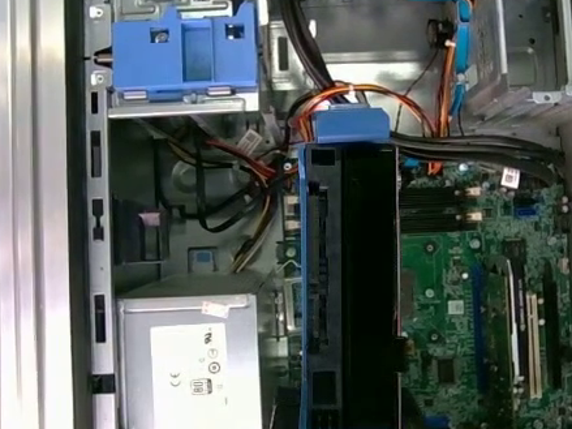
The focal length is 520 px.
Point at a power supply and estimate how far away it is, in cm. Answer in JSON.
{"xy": [190, 365], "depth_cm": 29.3}
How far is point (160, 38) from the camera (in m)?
0.294
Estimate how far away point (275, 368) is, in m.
0.395
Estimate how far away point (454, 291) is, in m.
0.436
